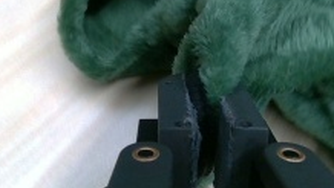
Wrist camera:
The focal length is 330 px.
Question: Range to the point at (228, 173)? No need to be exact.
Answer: 8 cm

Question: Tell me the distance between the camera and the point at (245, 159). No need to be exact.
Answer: 8 cm

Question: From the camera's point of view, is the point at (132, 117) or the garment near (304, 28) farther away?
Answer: the point at (132, 117)

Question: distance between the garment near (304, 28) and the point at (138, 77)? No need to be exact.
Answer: 9 cm

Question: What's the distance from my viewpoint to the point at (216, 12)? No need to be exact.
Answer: 10 cm

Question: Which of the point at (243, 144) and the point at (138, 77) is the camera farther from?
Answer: the point at (138, 77)

